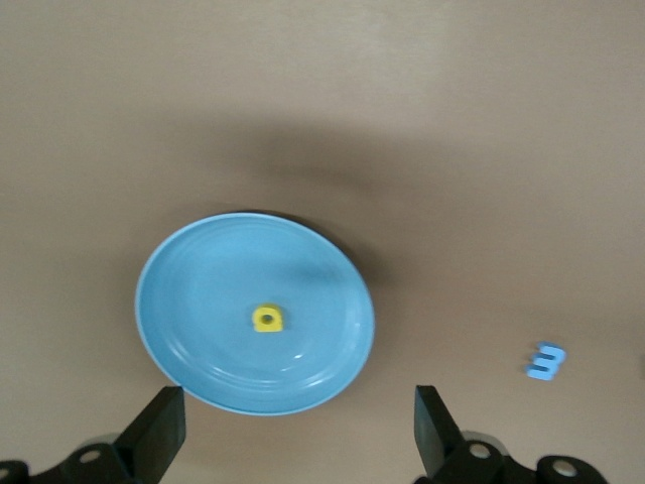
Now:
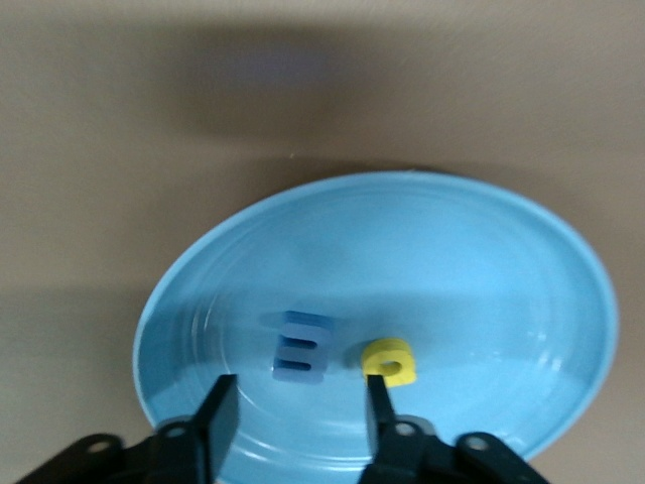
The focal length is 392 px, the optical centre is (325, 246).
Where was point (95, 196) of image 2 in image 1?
[138, 208]
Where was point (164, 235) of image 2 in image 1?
[165, 231]
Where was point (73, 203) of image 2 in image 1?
[128, 210]
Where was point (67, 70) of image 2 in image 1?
[141, 157]
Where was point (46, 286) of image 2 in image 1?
[104, 248]
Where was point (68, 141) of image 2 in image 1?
[133, 184]
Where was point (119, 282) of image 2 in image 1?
[139, 252]
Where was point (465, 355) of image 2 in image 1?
[310, 322]
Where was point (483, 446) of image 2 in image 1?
on the gripper
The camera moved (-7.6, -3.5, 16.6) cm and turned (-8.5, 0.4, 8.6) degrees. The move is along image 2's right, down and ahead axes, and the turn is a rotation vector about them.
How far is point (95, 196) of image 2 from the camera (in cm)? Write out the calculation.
Same point in image 1: (138, 208)
Lens distortion: small
Corrected for the turn = (138, 208) rotated by (8.5, -0.4, -8.6) degrees = (123, 178)
Shift in x = 123 - 95 = 28 px
Pixels from centre = 123 - 325 = -202 px
Depth = (focal length * move right - pixels from centre * move ahead) / shift = (392 * (-7.6) - (-202) * 16.6) / 28 = (-2979.2 - (-3353.2)) / 28 = 374 / 28 = 13.4 cm
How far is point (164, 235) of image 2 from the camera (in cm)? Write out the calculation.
Same point in image 1: (165, 231)
Lens distortion: small
Corrected for the turn = (165, 231) rotated by (8.5, -0.4, -8.6) degrees = (155, 197)
Shift in y = 197 - 235 = -38 px
Pixels from centre = 197 - 246 = -49 px
Depth = (focal length * move down - pixels from centre * move ahead) / shift = (392 * (-3.5) - (-49) * 16.6) / (-38) = (-1372 - (-813.4)) / (-38) = -558.6 / (-38) = 14.7 cm
